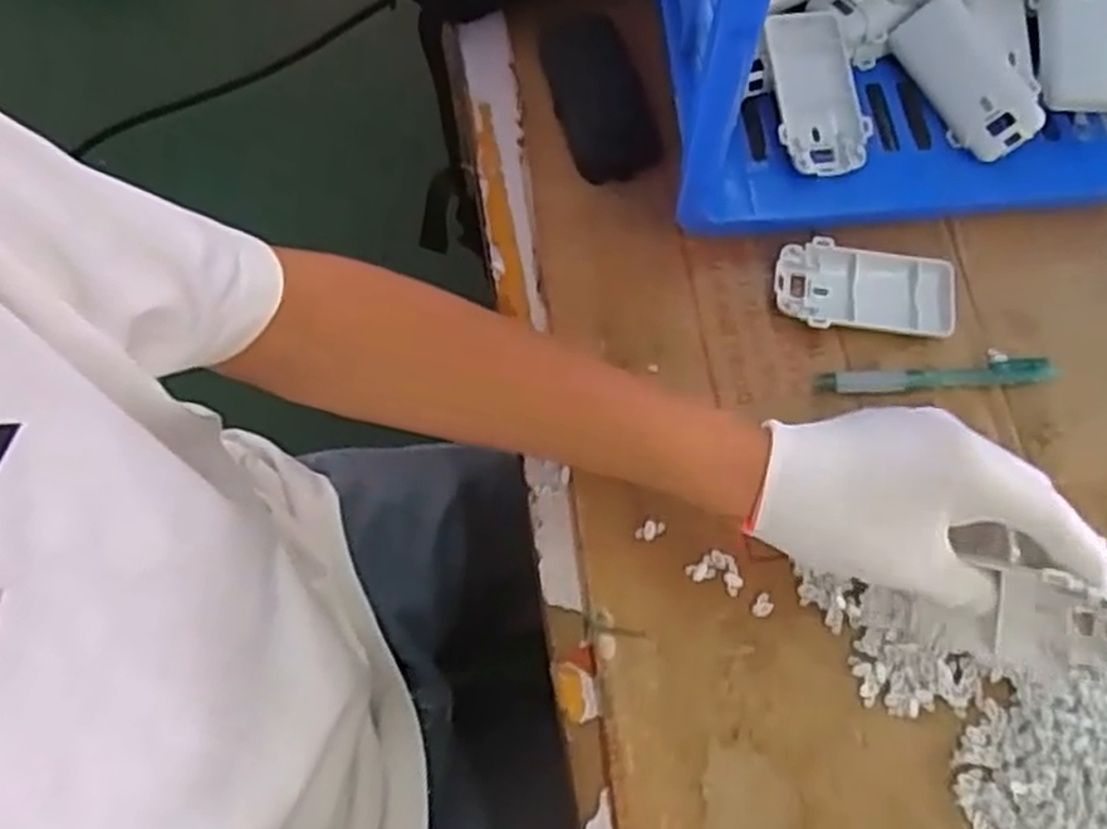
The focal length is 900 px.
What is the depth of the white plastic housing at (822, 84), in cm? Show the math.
Edge pixels: (801, 12), (835, 177)
Physical size across the view ≈ 9.7 cm
Size in pixels = √((835 - 801)² + (177 - 12)²) = 168 px
Depth = focal length · physical size / size in pixels = 900 · 9.7 / 168 = 52.0 cm
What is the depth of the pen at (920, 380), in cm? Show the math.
Edge pixels: (814, 386), (1054, 369)
Physical size across the view ≈ 13.0 cm
Size in pixels = √((1054 - 814)² + (386 - 369)²) = 241 px
Depth = focal length · physical size / size in pixels = 900 · 13.0 / 241 = 48.5 cm
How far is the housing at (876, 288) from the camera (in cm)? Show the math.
Edge pixels: (772, 280), (955, 294)
Physical size across the view ≈ 10.3 cm
Size in pixels = √((955 - 772)² + (294 - 280)²) = 184 px
Depth = focal length · physical size / size in pixels = 900 · 10.3 / 184 = 50.4 cm
